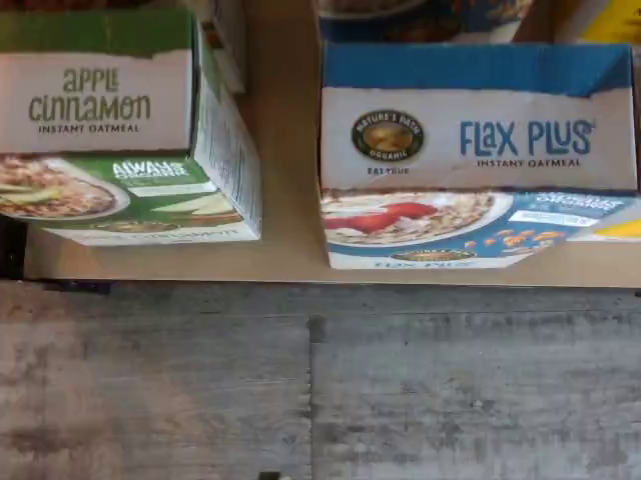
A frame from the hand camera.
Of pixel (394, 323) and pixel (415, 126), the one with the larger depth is pixel (394, 323).
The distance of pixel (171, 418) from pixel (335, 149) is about 0.346 m.
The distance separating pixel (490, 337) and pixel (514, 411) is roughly 0.062 m.
